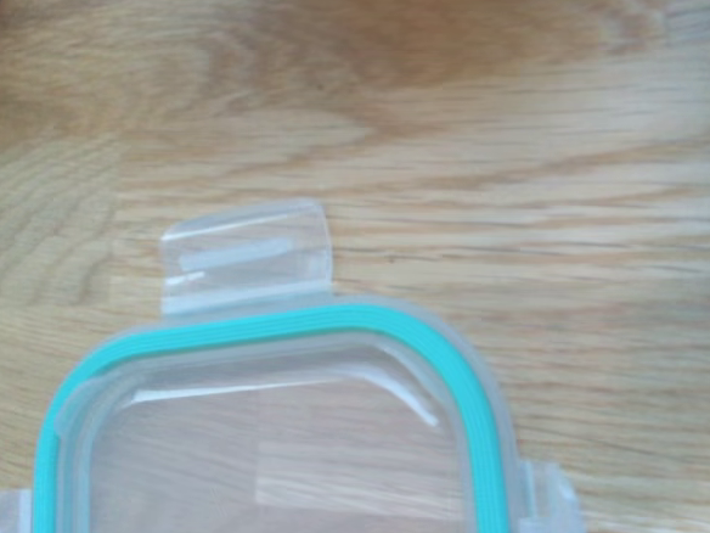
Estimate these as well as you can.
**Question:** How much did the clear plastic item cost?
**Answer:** Can't tell from the photo.

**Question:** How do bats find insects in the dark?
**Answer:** Many bats find insects by echolocation, making calls and listening for the echoes.

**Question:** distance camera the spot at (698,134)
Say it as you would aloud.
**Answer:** fifteen centimetres

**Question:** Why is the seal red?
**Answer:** It isn't red; it's turquoise.

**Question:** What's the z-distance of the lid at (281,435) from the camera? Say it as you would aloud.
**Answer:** eighteen centimetres

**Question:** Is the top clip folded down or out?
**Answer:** The top clip is folded out.

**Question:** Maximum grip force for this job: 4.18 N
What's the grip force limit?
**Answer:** 4.18 N

